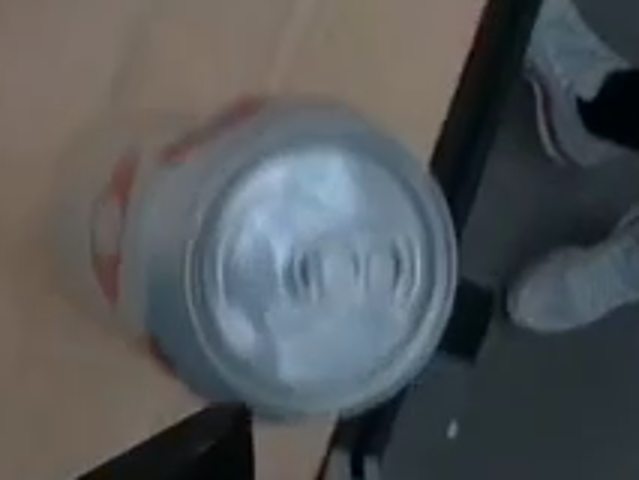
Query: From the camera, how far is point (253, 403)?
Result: 7.1 in
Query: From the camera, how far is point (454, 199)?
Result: 13.1 in
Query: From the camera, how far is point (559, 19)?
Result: 49.2 in
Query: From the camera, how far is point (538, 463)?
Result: 53.7 in
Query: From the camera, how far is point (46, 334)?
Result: 11.2 in
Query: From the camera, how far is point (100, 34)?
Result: 11.2 in
